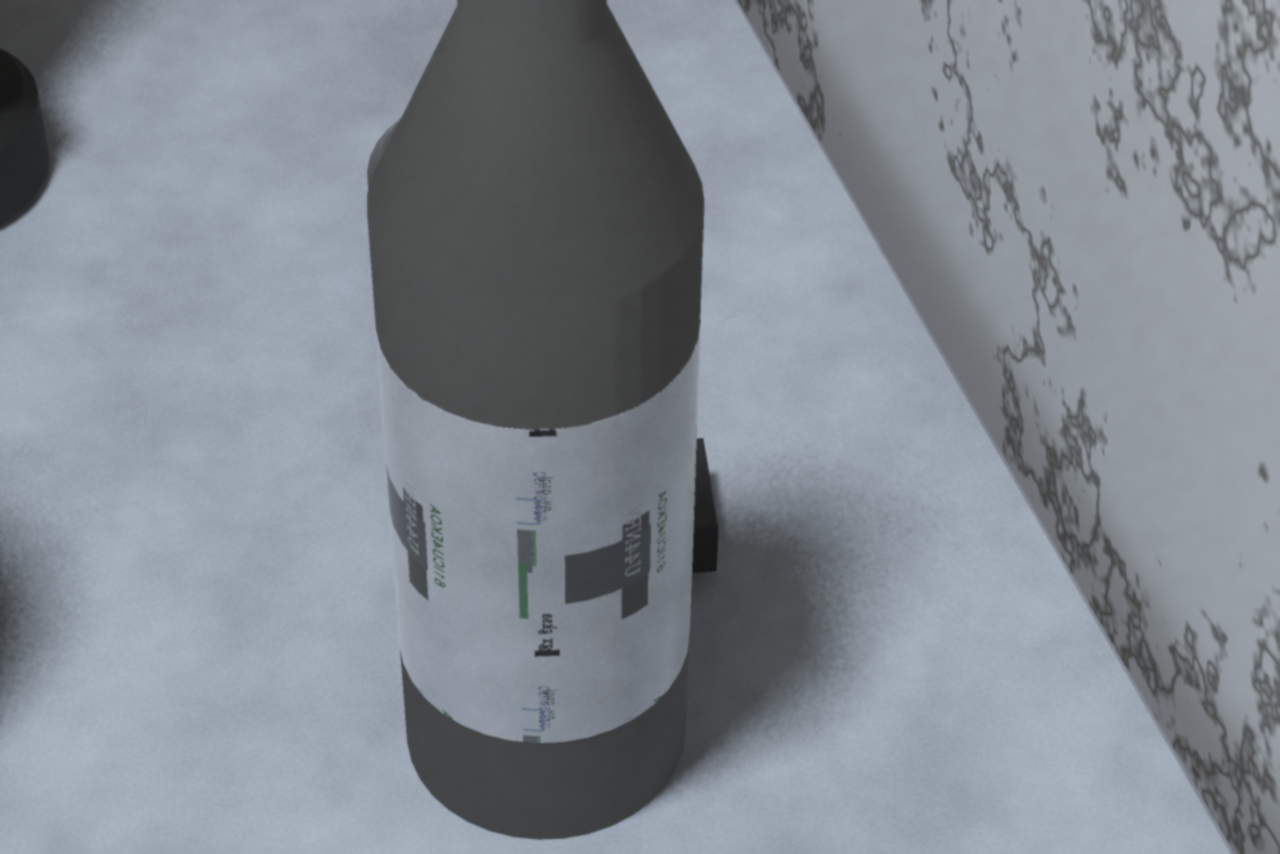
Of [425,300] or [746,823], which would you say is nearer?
[425,300]

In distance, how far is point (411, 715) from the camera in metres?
0.717

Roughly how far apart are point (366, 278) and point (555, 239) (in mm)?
303

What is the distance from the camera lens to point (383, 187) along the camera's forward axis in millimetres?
603

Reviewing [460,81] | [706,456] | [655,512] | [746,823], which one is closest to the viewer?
[460,81]

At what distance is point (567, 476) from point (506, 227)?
0.070 meters

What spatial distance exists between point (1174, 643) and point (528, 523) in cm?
22.4

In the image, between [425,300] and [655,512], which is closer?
[425,300]

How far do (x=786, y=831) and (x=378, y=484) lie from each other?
17.2 centimetres

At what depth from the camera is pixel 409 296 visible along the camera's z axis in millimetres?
600

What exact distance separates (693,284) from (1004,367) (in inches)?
10.11

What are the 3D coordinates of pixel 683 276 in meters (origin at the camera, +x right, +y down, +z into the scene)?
(0.010, -0.033, 0.607)

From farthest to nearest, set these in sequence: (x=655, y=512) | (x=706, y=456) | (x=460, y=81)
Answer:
(x=706, y=456) > (x=655, y=512) > (x=460, y=81)

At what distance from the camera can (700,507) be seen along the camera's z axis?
0.777 meters

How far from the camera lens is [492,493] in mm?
628

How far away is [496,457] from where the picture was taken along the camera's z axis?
62.0cm

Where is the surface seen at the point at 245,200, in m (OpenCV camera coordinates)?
(-0.131, -0.075, 0.904)

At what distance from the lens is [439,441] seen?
62.5 cm

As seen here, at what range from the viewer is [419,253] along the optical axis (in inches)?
23.31

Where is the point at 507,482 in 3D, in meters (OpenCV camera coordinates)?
(-0.030, 0.013, 0.625)

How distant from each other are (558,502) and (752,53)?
37.3 cm

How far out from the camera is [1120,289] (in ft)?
2.471

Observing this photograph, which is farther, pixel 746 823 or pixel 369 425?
pixel 369 425
